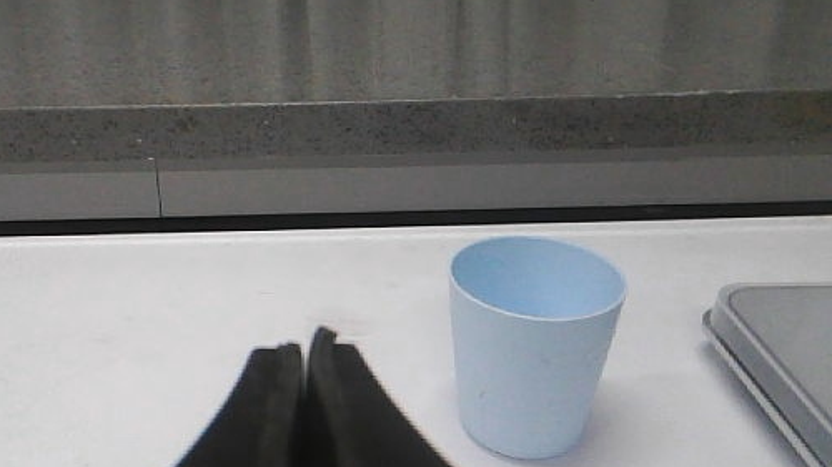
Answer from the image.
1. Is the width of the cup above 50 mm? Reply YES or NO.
YES
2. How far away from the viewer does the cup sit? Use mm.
335 mm
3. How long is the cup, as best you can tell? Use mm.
103 mm
